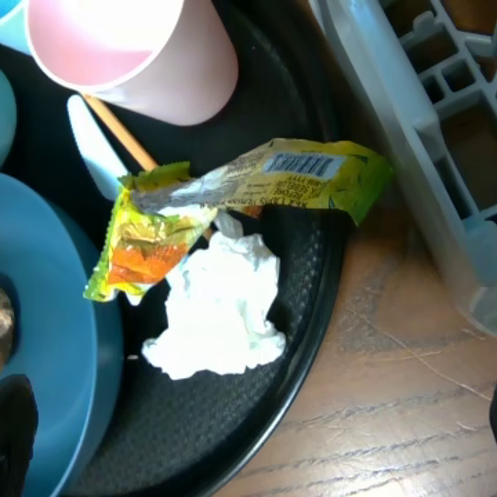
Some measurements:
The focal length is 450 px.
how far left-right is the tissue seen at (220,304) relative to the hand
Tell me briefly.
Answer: Measured left/right from the fingertips, the tissue seen at (220,304) sits 2.1 centimeters left.
